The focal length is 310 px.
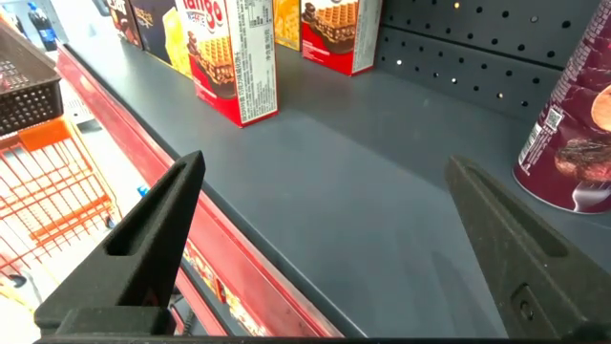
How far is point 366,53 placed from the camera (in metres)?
0.40

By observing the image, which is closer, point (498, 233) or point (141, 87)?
point (498, 233)

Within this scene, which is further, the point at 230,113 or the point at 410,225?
the point at 230,113

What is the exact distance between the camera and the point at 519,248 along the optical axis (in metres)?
0.08

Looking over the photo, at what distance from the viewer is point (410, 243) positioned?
20.6 cm

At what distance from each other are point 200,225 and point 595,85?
0.895 feet

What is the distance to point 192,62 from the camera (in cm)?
32.9

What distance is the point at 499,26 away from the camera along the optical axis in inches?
11.84

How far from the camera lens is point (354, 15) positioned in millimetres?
361

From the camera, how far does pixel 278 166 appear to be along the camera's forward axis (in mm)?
262

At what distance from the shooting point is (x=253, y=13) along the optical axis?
25.2 centimetres

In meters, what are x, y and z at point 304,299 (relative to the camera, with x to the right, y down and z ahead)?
(0.001, 0.070, 0.170)

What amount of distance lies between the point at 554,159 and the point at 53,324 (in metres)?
0.28

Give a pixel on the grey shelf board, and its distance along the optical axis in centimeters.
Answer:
(363,220), 22.0 centimeters

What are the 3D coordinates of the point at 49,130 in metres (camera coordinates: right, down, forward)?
(-0.466, -0.075, 0.565)

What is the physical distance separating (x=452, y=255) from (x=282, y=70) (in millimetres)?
314

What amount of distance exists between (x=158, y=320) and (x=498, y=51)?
1.213 feet
